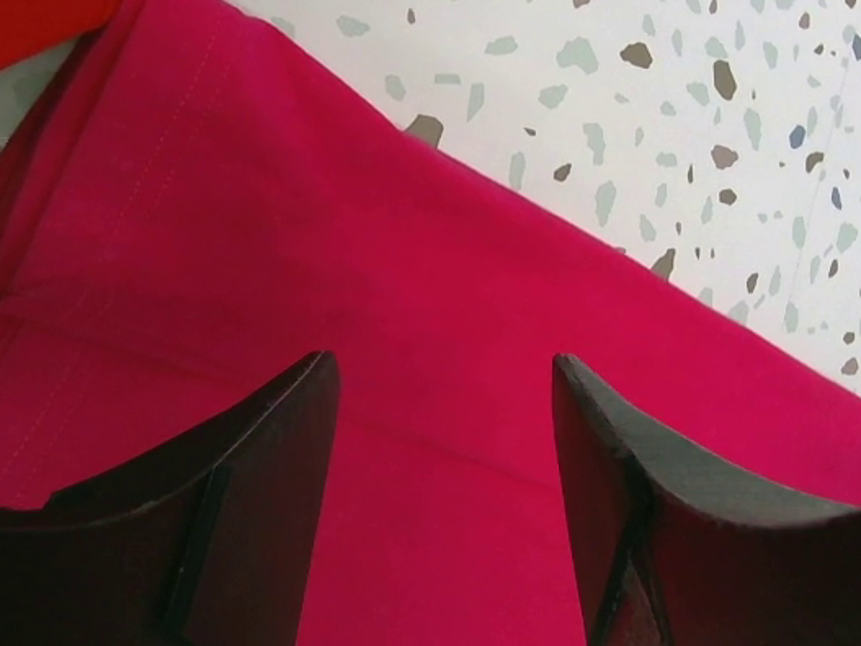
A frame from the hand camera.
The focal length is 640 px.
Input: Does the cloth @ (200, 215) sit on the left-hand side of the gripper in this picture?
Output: Yes.
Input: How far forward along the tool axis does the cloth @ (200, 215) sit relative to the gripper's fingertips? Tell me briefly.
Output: 5.0 centimetres or so.
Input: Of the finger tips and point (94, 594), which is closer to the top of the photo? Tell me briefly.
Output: The finger tips are nearer the top of the photo than point (94, 594).
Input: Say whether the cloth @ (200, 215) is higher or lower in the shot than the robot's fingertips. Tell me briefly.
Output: The cloth @ (200, 215) is higher in the shot.
